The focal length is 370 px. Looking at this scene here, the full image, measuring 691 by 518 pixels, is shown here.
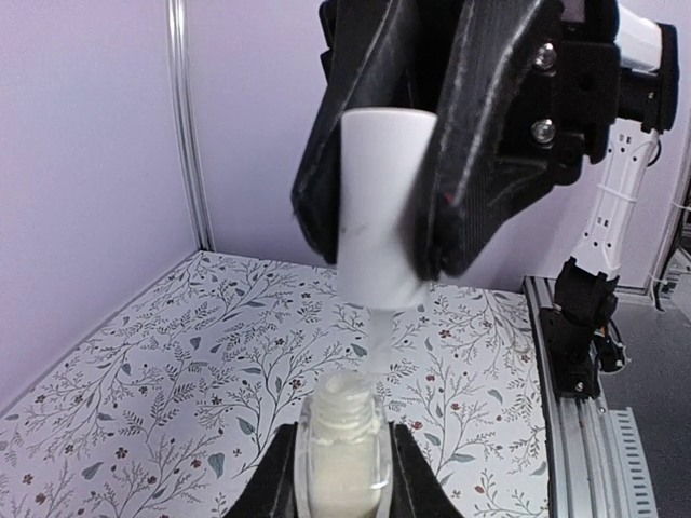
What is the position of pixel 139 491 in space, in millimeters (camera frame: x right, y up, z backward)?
(-219, -257, -299)

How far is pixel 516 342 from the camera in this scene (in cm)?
50.7

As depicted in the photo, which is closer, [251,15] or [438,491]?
[438,491]

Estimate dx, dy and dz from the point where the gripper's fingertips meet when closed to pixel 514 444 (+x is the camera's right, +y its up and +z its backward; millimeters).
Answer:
(196, -165, -257)

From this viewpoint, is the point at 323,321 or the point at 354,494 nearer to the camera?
the point at 354,494

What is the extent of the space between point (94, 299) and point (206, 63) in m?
0.523

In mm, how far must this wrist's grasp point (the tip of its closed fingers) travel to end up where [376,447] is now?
22

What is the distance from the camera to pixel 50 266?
0.468 m

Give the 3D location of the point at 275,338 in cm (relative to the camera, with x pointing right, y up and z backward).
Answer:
(-10.0, -12.7, -54.1)

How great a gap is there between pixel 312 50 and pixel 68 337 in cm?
67.0

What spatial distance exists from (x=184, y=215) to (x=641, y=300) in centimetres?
100.8

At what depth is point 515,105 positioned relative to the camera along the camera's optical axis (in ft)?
0.275

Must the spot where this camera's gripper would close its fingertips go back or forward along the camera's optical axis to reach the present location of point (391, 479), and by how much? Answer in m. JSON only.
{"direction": "back", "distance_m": 0.027}

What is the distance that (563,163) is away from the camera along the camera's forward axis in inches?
3.95

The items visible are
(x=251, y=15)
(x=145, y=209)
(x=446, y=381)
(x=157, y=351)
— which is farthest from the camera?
(x=145, y=209)

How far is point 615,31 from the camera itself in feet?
0.245

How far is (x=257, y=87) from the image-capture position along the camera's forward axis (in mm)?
664

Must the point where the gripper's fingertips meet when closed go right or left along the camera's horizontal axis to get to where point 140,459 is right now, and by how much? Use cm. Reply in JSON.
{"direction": "left", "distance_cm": 23.3}

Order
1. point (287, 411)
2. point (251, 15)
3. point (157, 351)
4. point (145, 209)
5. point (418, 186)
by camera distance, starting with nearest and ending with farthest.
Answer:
point (418, 186)
point (287, 411)
point (157, 351)
point (251, 15)
point (145, 209)

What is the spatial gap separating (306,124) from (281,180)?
0.132 metres

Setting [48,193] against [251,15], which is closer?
[48,193]

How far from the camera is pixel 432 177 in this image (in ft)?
0.162

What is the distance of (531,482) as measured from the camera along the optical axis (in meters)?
0.302

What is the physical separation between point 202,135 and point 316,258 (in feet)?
1.236

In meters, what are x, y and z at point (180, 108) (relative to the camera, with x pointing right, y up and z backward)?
(-0.354, 0.320, -0.712)

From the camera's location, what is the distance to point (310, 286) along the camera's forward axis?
673mm

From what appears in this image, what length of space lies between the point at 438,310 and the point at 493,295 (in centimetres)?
11.9
